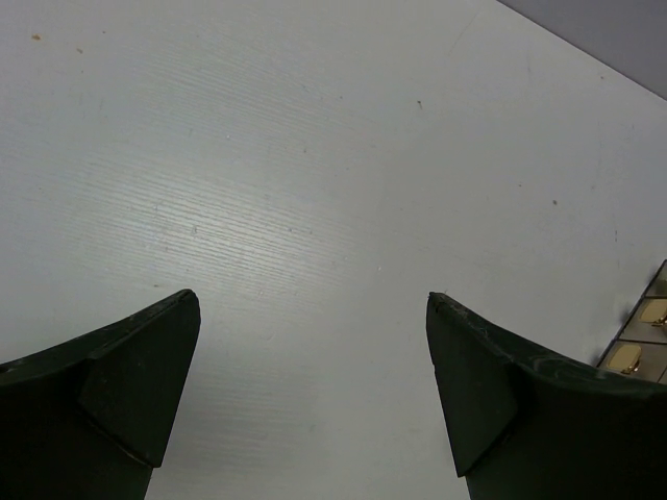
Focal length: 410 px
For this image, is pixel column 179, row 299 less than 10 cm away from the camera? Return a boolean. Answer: false
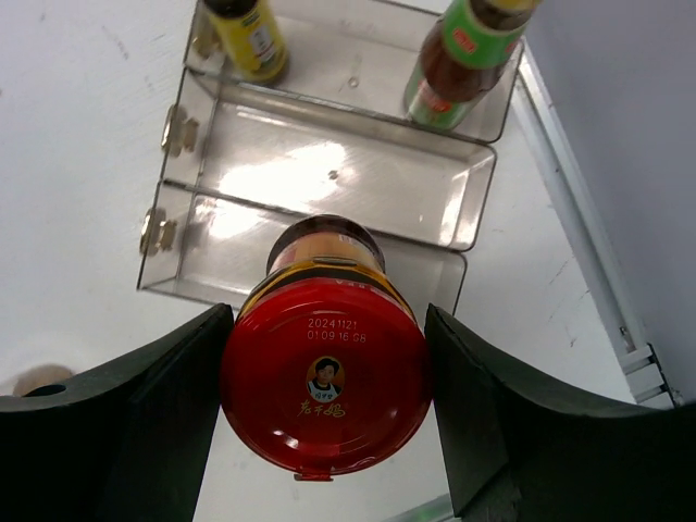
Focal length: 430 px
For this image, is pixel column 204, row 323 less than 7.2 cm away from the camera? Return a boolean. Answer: false
